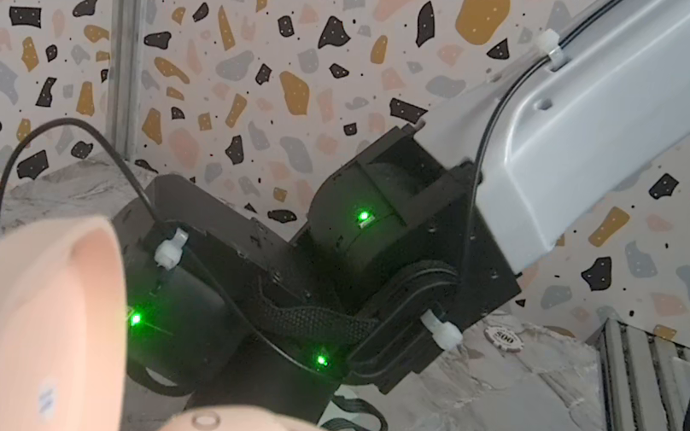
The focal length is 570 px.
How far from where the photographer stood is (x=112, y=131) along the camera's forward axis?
881mm

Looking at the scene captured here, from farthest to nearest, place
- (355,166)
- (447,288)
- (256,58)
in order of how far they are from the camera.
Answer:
(256,58) → (355,166) → (447,288)

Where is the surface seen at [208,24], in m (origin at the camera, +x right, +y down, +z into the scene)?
(-0.201, -0.260, 0.806)

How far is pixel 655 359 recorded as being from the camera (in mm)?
725

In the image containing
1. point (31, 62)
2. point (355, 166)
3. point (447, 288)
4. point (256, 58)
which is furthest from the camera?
point (256, 58)

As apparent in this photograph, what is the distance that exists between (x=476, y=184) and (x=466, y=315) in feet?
0.160

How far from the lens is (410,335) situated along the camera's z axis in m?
0.233

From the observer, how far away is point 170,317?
213 millimetres

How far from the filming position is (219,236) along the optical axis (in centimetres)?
21.8

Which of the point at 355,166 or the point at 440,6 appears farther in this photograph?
the point at 440,6

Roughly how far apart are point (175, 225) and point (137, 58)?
2.393 ft

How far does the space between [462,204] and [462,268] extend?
0.077ft

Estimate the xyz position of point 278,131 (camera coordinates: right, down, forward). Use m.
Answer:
(-0.101, -0.113, 0.832)

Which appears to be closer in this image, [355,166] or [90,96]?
[355,166]

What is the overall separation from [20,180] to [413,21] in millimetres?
555

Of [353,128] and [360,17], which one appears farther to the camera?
[353,128]

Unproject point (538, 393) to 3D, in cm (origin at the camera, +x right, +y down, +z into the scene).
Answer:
(18.3, 16.3, 61.4)

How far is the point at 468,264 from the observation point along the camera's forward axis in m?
0.236

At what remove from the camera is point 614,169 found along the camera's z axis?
9.89 inches

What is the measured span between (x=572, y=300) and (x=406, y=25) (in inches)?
15.21

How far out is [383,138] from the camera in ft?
0.925

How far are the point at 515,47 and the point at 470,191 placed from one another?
53.7cm

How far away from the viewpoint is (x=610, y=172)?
25.2 centimetres
